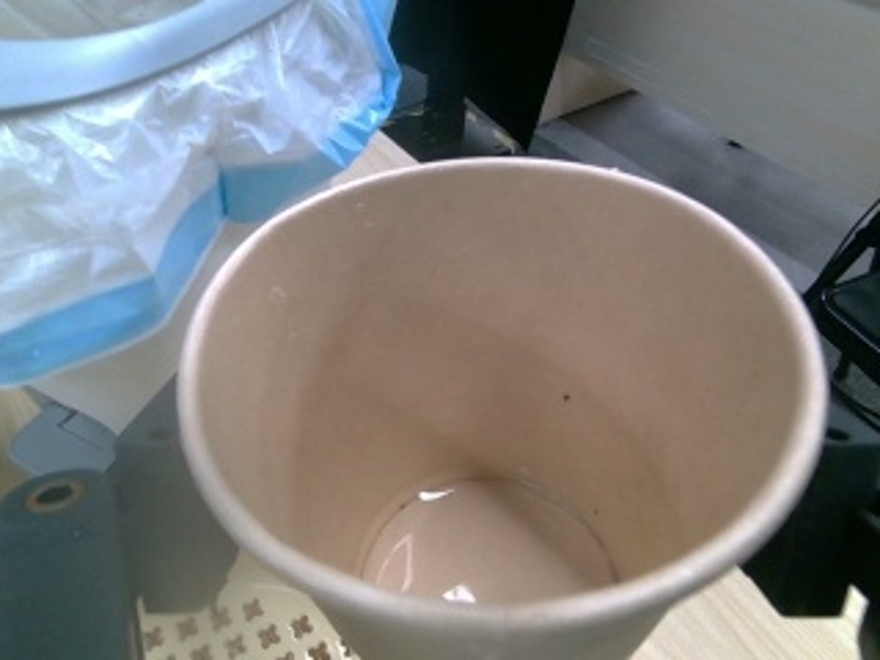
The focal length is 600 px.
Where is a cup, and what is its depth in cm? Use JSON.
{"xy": [490, 400], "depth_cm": 13.3}
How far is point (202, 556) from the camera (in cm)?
7.3
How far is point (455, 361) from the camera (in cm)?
12.4
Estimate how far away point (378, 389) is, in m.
0.12
